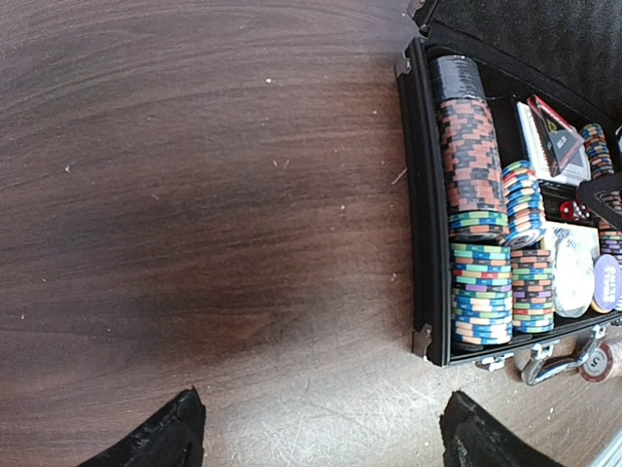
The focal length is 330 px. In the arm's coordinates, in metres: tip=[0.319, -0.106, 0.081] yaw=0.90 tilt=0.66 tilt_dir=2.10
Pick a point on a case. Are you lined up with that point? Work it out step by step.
Case: pixel (556, 51)
Going straight down, the gripper lands at: (285, 368)
Offset right in the picture ≈ 0.207 m
Offset up in the picture ≈ 0.230 m
Picture right, in the arm's axes = (cos(yaw), sin(yaw)) = (cos(0.90), sin(0.90)) = (0.622, 0.783)
Picture up, in the arm's axes = (-sin(yaw), cos(yaw)) = (-0.783, 0.622)
Move = offset right × picture right + offset up × picture up = 0.207 × (0.622, 0.783) + 0.230 × (-0.783, 0.622) = (-0.051, 0.305) m
Goal = tip + move = (0.319, -0.106) + (-0.051, 0.305) = (0.268, 0.199) m
Length of the move = √((-0.051)² + 0.305²) = 0.309 m
Lined up (within 0.02 m)? 0.309 ≥ 0.02, so no
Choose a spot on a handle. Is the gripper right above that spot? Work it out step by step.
Handle: pixel (536, 372)
Going straight down, the gripper lands at: (285, 368)
Offset right in the picture ≈ 0.178 m
Offset up in the picture ≈ -0.022 m
Picture right, in the arm's axes = (cos(yaw), sin(yaw)) = (cos(0.90), sin(0.90)) = (0.622, 0.783)
Picture up, in the arm's axes = (-sin(yaw), cos(yaw)) = (-0.783, 0.622)
Move = offset right × picture right + offset up × picture up = 0.178 × (0.622, 0.783) + (-0.022) × (-0.783, 0.622) = (0.128, 0.126) m
Goal = tip + move = (0.319, -0.106) + (0.128, 0.126) = (0.447, 0.020) m
Length of the move = √(0.128² + 0.126²) = 0.180 m
Lined up (within 0.02 m)? 0.180 ≥ 0.02, so no
